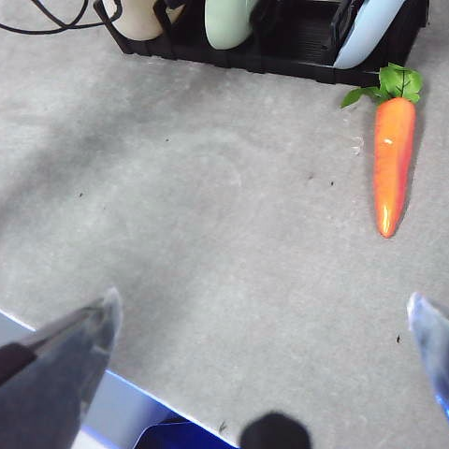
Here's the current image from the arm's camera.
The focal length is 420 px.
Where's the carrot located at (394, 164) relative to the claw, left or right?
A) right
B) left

A

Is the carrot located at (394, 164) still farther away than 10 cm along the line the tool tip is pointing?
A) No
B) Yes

B

